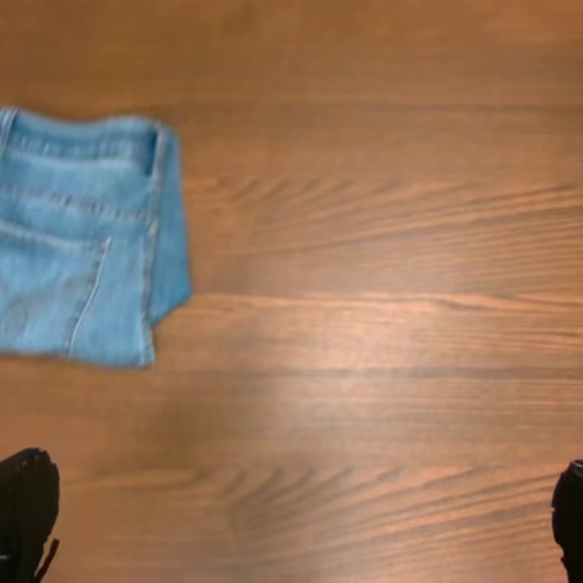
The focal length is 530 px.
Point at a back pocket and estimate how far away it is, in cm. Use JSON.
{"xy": [21, 272], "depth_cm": 46.4}
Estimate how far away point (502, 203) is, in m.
0.547
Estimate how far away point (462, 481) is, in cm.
48.5
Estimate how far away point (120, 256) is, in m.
0.468
